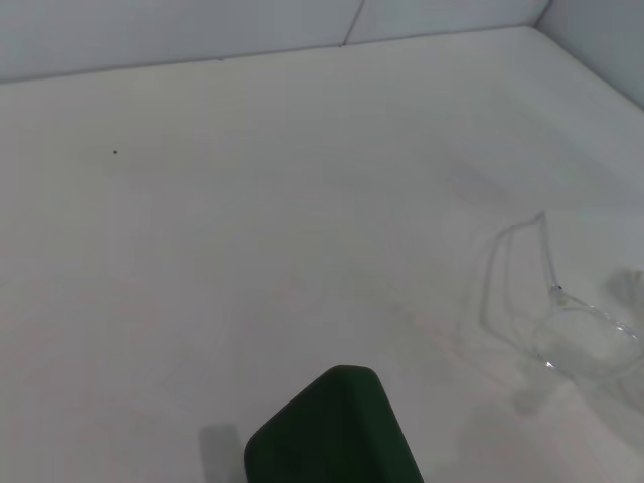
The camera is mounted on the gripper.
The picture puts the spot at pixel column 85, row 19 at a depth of 0.366 meters.
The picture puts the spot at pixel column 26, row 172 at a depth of 0.324 meters.
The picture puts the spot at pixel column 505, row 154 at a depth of 0.553 meters.
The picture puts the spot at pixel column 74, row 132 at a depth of 0.358 meters.
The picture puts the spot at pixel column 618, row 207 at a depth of 0.568 meters.
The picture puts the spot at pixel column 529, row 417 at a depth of 0.346 meters.
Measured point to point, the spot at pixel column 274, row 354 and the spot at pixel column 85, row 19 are 0.229 meters apart.
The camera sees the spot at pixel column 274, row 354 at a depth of 0.307 meters.
